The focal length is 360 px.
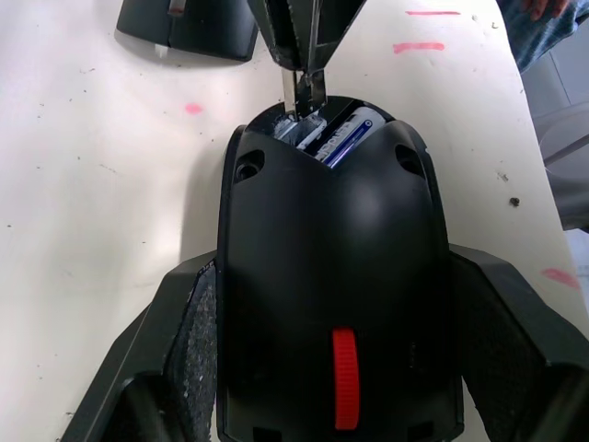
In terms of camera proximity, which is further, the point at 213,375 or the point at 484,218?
the point at 484,218

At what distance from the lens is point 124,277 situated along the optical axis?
3.95 inches

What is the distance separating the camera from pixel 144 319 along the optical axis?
2.43 inches

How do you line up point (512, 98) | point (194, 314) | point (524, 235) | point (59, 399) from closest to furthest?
1. point (194, 314)
2. point (59, 399)
3. point (524, 235)
4. point (512, 98)

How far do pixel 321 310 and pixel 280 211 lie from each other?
0.02m

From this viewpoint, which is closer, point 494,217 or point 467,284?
point 467,284

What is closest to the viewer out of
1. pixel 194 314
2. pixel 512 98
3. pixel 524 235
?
pixel 194 314

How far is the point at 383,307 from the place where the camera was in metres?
0.08

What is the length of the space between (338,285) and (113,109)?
9.9 centimetres

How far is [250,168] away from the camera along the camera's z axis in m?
0.09

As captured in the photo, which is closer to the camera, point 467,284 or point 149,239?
point 467,284

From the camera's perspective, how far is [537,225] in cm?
11.1

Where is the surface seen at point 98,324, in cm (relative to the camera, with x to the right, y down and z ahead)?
(-5.1, 2.8, 9.5)

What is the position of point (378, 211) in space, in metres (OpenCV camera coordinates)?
(0.020, -0.002, 0.085)

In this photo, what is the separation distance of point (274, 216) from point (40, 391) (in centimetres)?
7.2

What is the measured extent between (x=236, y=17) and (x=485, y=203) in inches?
4.23

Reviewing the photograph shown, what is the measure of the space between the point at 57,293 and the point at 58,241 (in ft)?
0.05

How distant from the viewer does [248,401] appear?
0.244 ft

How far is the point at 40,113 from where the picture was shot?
4.79 inches

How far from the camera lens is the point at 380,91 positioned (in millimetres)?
131

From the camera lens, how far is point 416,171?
0.10 metres

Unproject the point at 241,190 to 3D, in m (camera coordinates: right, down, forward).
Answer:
(-0.013, -0.007, 0.089)

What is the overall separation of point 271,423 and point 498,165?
4.13 inches
